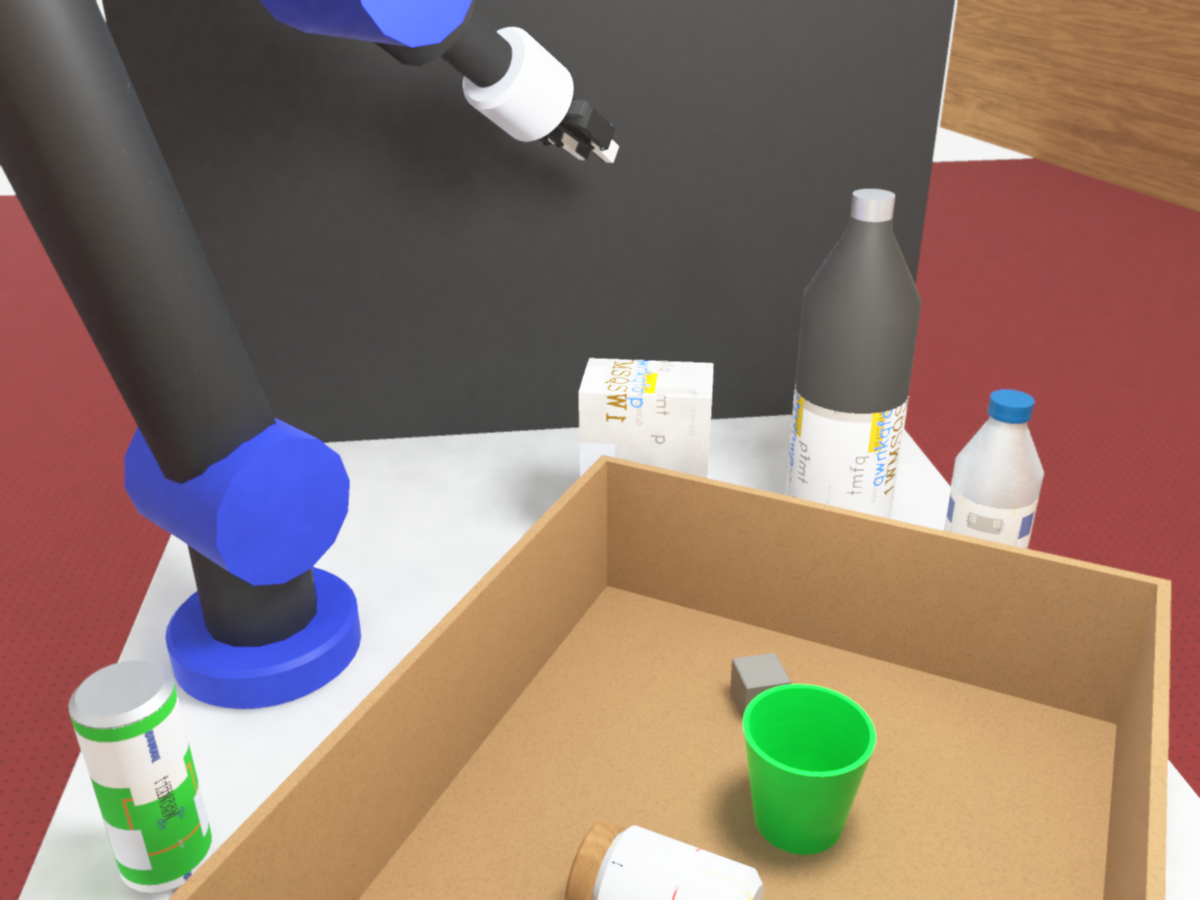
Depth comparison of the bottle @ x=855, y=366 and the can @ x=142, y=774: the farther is the bottle.
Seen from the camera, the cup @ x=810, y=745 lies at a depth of 26.6 inches.
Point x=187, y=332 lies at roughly 25.3 inches from the camera.
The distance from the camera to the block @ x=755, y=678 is 29.0 inches.
